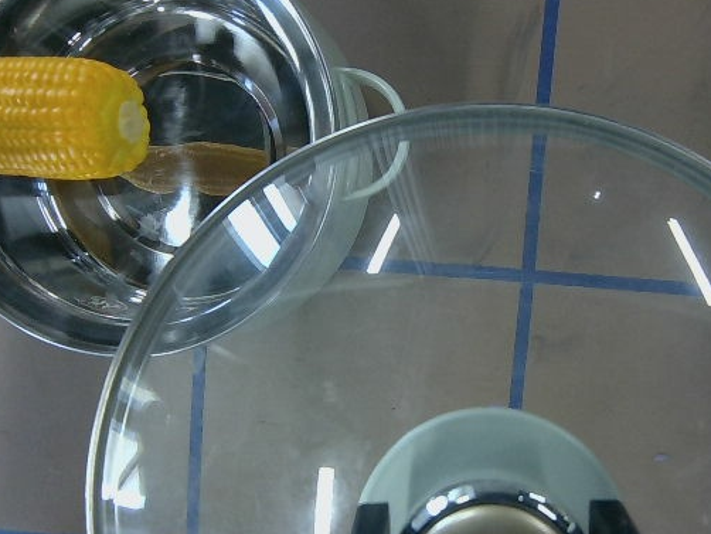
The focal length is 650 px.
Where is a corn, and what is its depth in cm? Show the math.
Pixel: (63, 118)
Edges: (65, 58), (65, 179)
Size in pixels = 179 - 58 = 121 px
Physical size ≈ 5.7 cm
Depth = focal length · physical size / size in pixels = 650 · 5.7 / 121 = 30.6 cm
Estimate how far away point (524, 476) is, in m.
0.150
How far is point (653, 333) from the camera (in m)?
0.473
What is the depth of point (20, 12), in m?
0.371
